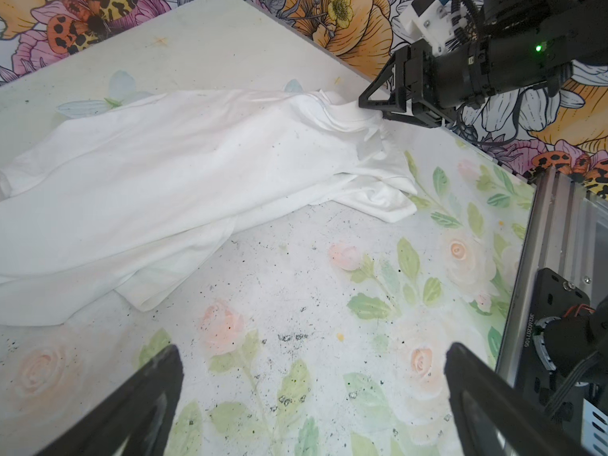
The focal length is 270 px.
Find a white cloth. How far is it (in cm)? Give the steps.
Position in the image: (130, 194)
Edge pixels: (136, 103), (186, 277)
Apparent span = sqrt((186 - 136)^2 + (277 - 103)^2) = 181 px
True span ≈ 22.5 cm
Depth = focal length * true span / apparent span = 270 * 22.5 / 181 = 33.6 cm
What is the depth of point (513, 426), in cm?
6.5
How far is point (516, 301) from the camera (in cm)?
35.2
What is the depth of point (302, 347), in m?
0.283
